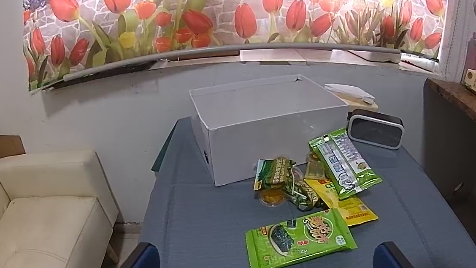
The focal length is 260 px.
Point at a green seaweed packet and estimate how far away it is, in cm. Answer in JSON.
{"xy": [306, 237], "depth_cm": 35.8}
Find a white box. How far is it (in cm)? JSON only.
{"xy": [243, 123], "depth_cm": 41.9}
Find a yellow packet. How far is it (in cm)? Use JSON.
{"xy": [353, 211], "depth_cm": 40.5}
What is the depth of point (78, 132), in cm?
75.0
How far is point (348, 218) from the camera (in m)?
0.390
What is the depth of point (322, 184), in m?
0.447
